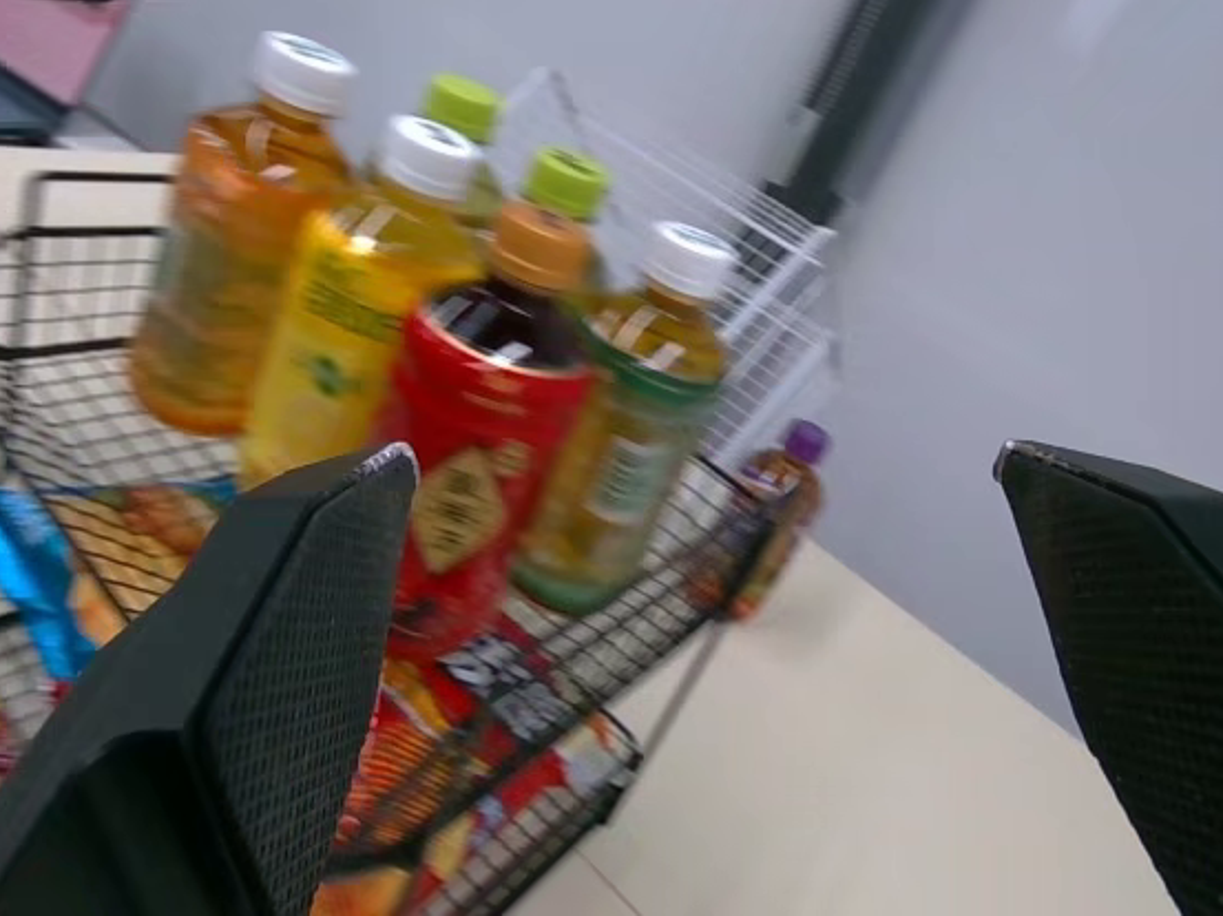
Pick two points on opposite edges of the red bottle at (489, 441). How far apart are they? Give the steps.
True size ≈ 5.4 cm
Opposite edges: (389, 400), (549, 466)
Size in the image = √((549 − 389)² + (466 − 400)²) = 173 px
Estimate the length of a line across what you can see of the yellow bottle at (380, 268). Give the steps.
True size ≈ 14.6 cm
Opposite edges: (241, 474), (468, 139)
Size in the image = √((468 − 241)² + (474 − 139)²) = 405 px
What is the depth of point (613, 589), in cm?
35.7
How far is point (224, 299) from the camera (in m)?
0.31
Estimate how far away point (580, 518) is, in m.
0.33
